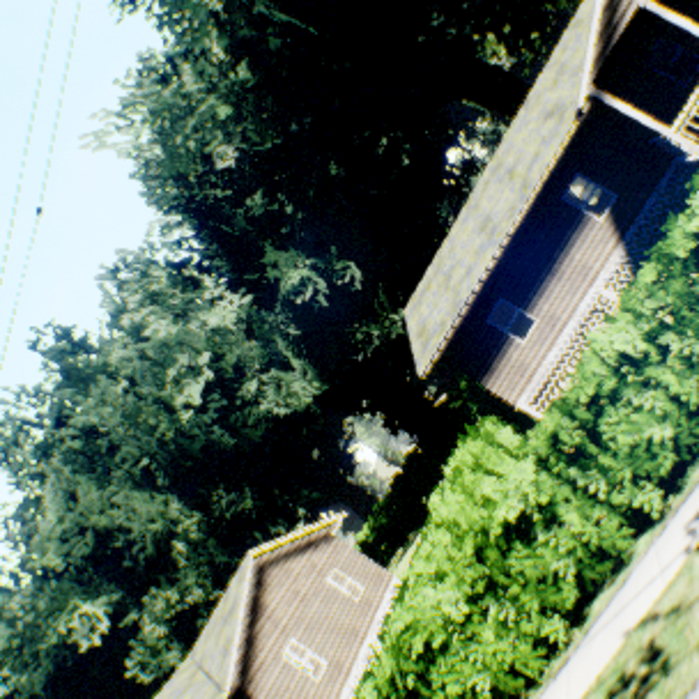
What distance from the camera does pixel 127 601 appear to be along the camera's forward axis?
246 ft

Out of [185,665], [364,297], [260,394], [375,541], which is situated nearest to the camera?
[185,665]

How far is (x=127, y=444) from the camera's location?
2361 inches

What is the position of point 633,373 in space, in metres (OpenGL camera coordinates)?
(4.40, -0.33, -11.10)

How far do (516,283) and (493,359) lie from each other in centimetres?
287

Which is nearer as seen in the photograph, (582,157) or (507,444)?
(582,157)

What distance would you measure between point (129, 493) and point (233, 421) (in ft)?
35.1

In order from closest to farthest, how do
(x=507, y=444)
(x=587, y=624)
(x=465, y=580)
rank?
1. (x=587, y=624)
2. (x=465, y=580)
3. (x=507, y=444)

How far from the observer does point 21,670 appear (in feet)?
253

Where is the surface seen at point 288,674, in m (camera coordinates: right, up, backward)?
(-1.97, -11.05, -26.79)

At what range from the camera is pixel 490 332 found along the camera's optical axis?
25.9m

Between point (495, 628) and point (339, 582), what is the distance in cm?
2427

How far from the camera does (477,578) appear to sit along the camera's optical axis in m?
11.7

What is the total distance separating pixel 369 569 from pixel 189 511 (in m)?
32.8

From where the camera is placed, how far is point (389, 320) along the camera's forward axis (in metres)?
40.8

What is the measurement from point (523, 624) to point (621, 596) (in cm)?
191

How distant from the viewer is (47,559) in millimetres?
73677

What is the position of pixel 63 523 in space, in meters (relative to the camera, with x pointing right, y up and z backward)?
(-24.32, -14.51, -67.14)

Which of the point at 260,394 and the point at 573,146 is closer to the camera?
the point at 573,146

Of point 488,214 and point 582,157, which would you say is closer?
point 582,157

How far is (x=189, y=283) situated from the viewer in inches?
1814

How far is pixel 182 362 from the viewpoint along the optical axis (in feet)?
202

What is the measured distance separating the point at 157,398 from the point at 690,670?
55.8m
